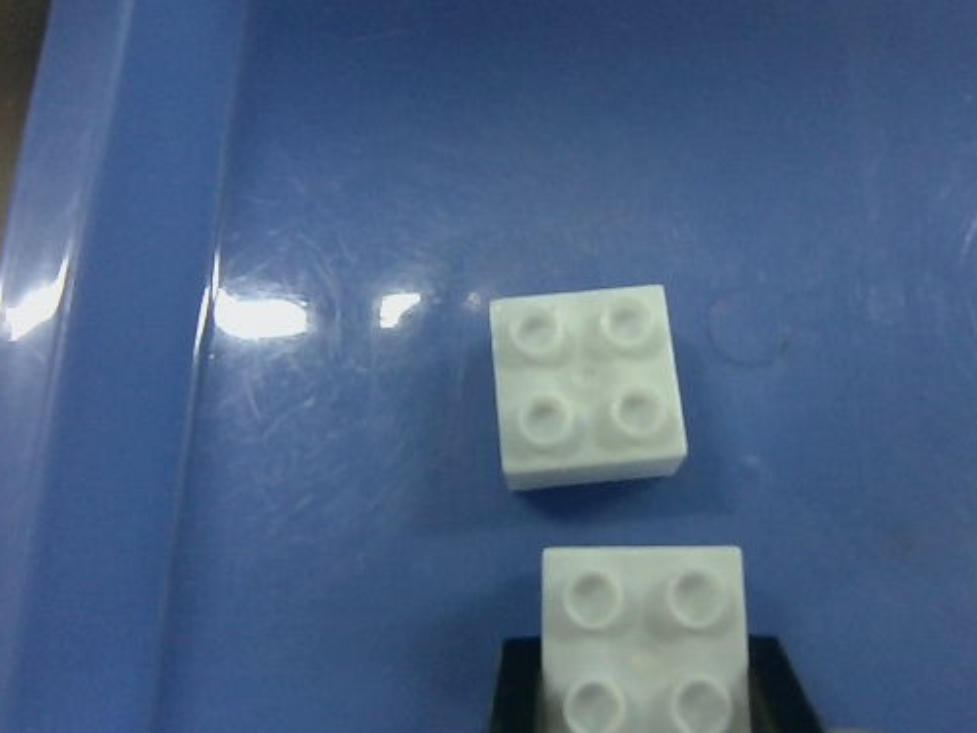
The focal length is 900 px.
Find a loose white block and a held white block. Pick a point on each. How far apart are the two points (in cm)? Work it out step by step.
Loose white block: pixel (586, 386), depth ≈ 15.6 cm
Held white block: pixel (644, 652), depth ≈ 13.7 cm
Offset in the image plane ≈ 4.1 cm
Depth offset = 15.6 − 13.7 = 1.9 cm
Total distance = √(offset in the image plane² + depth offset²) = √(4.1² + 1.9²) = 4.5 cm
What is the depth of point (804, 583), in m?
0.166
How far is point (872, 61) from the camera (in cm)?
20.0
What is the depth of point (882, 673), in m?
0.162
